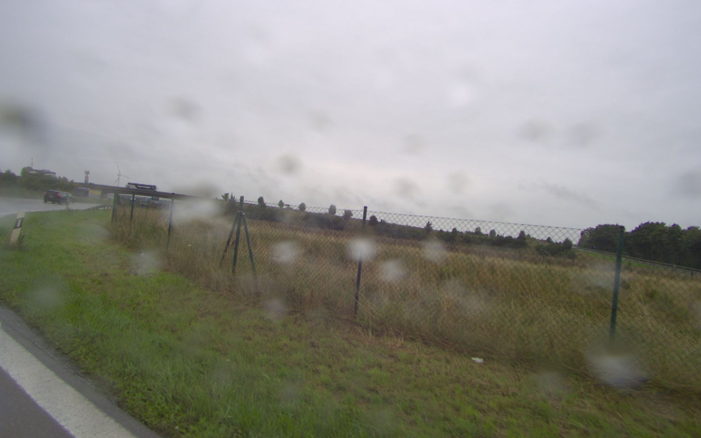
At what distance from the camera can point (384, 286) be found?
6310mm

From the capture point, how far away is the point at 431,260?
30.7 meters

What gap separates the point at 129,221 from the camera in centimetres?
1223

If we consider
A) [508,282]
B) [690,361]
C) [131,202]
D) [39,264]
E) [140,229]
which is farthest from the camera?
[508,282]

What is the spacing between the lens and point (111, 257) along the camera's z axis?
940 cm

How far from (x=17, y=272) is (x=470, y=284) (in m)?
26.8

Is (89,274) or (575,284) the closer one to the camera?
(89,274)

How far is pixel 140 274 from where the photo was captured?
7762 millimetres

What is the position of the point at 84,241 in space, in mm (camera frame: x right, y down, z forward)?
(-8786, 702, 12142)

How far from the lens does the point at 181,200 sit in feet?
28.3

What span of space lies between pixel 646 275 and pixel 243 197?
44423 mm

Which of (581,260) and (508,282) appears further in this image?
(581,260)

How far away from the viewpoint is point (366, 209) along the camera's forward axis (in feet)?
17.9

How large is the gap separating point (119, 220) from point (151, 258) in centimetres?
520

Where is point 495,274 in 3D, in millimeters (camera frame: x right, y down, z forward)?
(11486, 4269, 29281)

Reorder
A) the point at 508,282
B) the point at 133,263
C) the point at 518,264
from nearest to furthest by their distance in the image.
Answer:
the point at 133,263 < the point at 508,282 < the point at 518,264

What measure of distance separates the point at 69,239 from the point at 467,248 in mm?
32767

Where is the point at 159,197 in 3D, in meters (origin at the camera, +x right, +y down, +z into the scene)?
(-5.35, -0.57, 10.34)

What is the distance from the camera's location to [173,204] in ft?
30.4

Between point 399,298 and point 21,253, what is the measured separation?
843 centimetres

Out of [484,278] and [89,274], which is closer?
[89,274]

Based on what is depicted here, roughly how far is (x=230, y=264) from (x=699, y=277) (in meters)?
52.1

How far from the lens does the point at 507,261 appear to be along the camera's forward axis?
32.2 m
